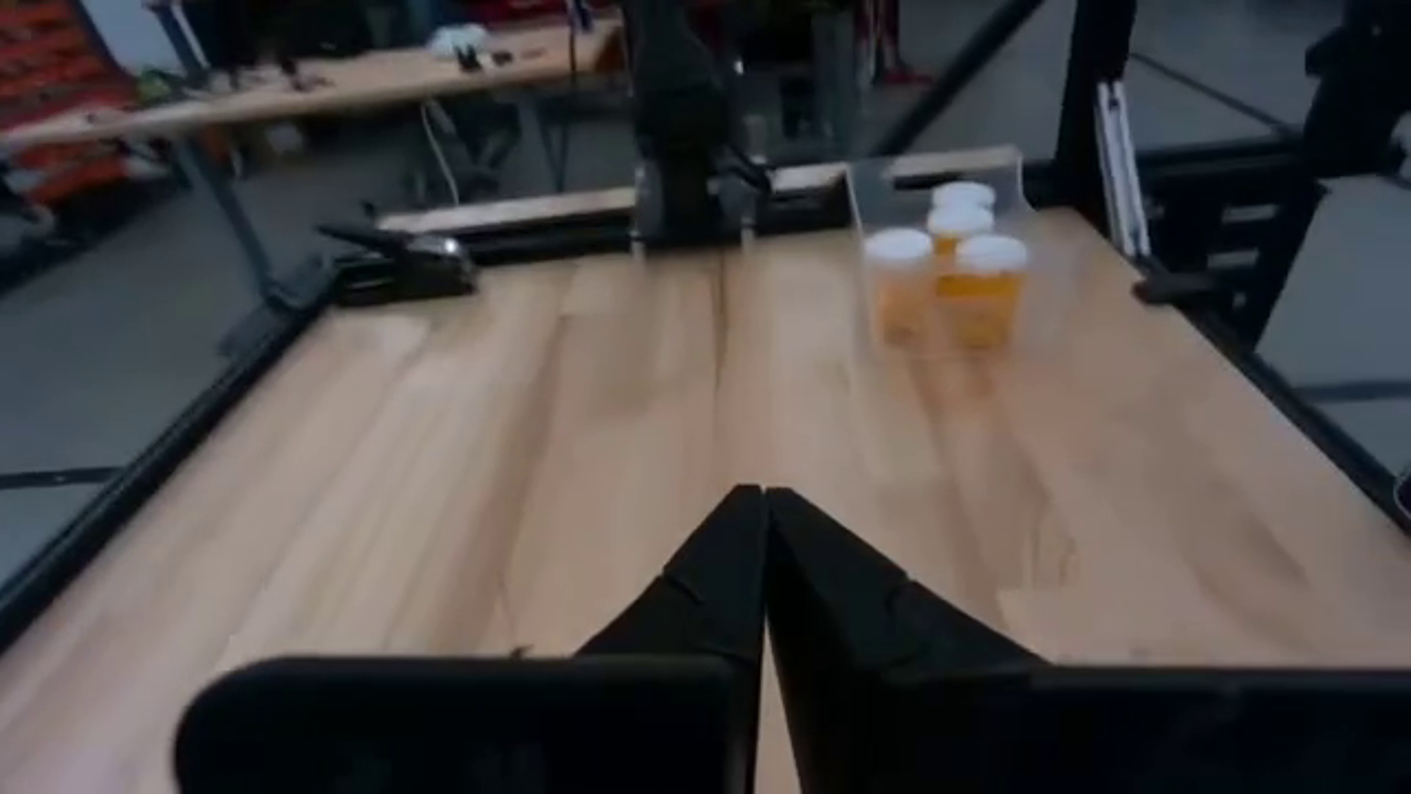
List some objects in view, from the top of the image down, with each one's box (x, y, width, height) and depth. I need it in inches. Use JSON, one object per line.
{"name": "clear plastic container", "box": [849, 148, 231, 212], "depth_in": 21.3}
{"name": "black clamp", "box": [317, 223, 161, 84], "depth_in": 27.2}
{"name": "black clamp", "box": [1133, 258, 124, 51], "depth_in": 20.9}

